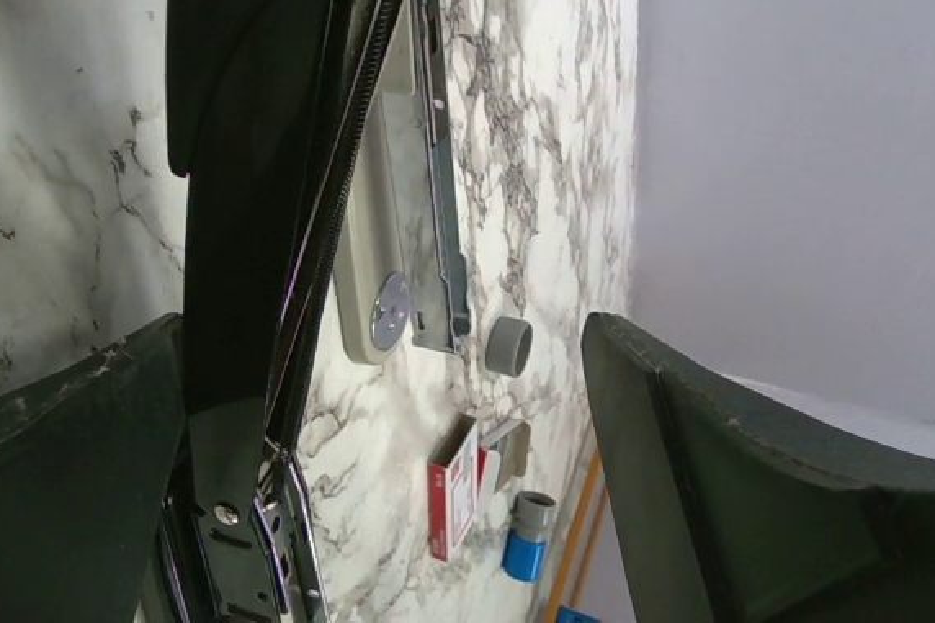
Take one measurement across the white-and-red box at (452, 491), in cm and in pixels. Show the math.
True span ≈ 6.7 cm
Opposite edges: (452, 429), (452, 553)
Apparent span = 553 - 429 = 124 px
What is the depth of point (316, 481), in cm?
24.4
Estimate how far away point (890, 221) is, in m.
0.698
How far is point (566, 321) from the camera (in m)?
0.582
